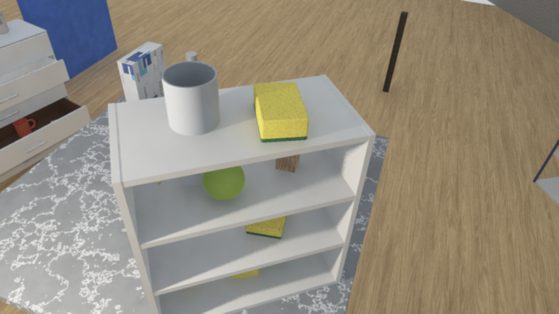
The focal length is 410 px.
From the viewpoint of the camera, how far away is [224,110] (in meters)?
0.68

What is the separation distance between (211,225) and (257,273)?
28.7cm

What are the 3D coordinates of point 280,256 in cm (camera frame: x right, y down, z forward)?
(0.2, 19.4, 79.1)

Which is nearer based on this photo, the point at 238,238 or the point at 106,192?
the point at 238,238

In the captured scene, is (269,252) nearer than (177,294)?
Yes

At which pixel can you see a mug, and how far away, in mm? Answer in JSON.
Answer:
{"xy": [191, 101], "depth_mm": 589}

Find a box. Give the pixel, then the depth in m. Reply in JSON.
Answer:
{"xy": [143, 72], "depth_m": 1.277}

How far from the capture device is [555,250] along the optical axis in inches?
81.25

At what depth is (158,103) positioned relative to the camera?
69.3cm

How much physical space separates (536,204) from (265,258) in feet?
6.98

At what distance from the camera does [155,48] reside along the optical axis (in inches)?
51.35

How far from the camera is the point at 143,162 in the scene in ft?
1.89

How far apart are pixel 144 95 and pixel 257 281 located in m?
0.74

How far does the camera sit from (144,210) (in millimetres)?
688

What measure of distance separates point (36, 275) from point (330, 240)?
0.65m

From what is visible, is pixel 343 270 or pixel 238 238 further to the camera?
pixel 343 270

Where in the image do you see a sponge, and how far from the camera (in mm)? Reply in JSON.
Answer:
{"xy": [280, 112], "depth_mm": 616}

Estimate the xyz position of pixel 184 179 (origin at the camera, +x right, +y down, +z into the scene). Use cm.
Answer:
(-16.7, 3.9, 72.4)

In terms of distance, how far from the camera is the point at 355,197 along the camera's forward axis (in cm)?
74.0

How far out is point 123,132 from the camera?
2.059ft
